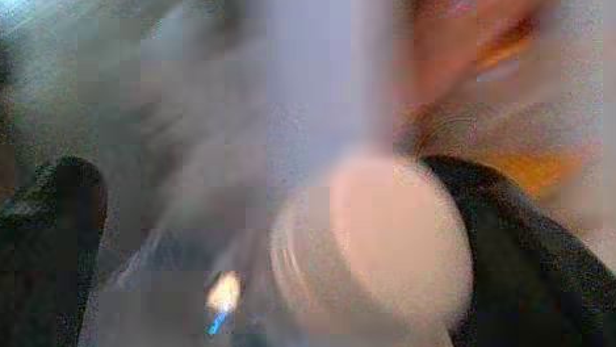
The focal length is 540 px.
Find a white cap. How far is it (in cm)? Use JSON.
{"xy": [369, 245], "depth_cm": 7.3}
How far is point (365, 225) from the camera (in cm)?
7.4
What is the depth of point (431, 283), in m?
0.074
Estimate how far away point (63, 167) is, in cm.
8.9
